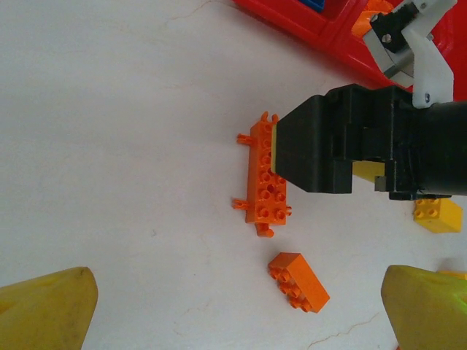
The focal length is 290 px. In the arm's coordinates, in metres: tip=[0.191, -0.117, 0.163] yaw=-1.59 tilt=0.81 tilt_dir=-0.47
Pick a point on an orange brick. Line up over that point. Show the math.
Orange brick: at (289, 267)
Going straight down, the gripper lands at: (159, 264)
Error right in the picture ≈ 0.100 m
Error up in the picture ≈ -0.004 m
Picture right, in the arm's axes = (cos(yaw), sin(yaw)) = (cos(-1.59), sin(-1.59)) = (-0.019, -1.000)
Picture up, in the arm's axes = (-sin(yaw), cos(yaw)) = (1.000, -0.019)
Move = error right × picture right + error up × picture up = 0.100 × (-0.019, -1.000) + (-0.004) × (1.000, -0.019) = (-0.006, -0.100) m
New position = tip + move = (0.191, -0.117) + (-0.006, -0.100) = (0.185, -0.217) m
Length of the move = √((-0.006)² + (-0.100)²) = 0.100 m
Already lined up (within 0.02 m)? 0.100 ≥ 0.02, so no
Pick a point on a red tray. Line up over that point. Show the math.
Red tray: at (326, 30)
Going straight down, the gripper lands at: (159, 264)
Error right in the picture ≈ 0.152 m
Error up in the picture ≈ 0.236 m
Picture right, in the arm's axes = (cos(yaw), sin(yaw)) = (cos(-1.59), sin(-1.59)) = (-0.019, -1.000)
Picture up, in the arm's axes = (-sin(yaw), cos(yaw)) = (1.000, -0.019)
Move = error right × picture right + error up × picture up = 0.152 × (-0.019, -1.000) + 0.236 × (1.000, -0.019) = (0.233, -0.156) m
New position = tip + move = (0.191, -0.117) + (0.233, -0.156) = (0.424, -0.273) m
Length of the move = √(0.233² + (-0.156)²) = 0.280 m
Already lined up (within 0.02 m)? 0.280 ≥ 0.02, so no
